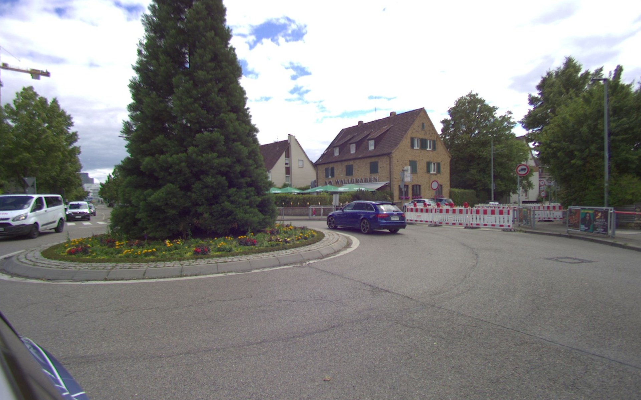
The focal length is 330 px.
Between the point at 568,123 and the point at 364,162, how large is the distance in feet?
86.1

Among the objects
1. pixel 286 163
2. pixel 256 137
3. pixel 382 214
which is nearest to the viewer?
pixel 256 137

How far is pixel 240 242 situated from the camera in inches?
382

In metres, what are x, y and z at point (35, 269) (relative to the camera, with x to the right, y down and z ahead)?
(-6.49, 1.55, 7.51)

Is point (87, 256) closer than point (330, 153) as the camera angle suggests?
Yes

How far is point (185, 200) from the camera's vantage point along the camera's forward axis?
10.3m

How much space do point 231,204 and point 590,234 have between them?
12670 millimetres

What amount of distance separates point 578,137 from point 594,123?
32.1 inches

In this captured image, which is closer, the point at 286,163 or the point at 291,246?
the point at 291,246

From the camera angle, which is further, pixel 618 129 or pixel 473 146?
pixel 473 146

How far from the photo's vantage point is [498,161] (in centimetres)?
4668

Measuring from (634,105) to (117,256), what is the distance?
2025 cm

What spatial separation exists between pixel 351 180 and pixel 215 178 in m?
33.7

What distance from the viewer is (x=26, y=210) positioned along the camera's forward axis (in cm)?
1483

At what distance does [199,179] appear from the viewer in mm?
12130

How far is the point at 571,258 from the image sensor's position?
832cm

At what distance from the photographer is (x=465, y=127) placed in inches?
1954

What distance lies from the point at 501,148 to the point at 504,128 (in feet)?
16.8

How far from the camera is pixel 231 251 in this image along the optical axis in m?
8.89

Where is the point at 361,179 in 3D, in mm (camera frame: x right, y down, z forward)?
(5022, -2412, 41553)

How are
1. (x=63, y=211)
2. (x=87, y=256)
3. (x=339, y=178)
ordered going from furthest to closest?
(x=339, y=178) → (x=63, y=211) → (x=87, y=256)

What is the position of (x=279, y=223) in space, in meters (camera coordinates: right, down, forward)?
(-1.54, 0.85, 12.60)

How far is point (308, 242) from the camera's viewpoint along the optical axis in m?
10.5
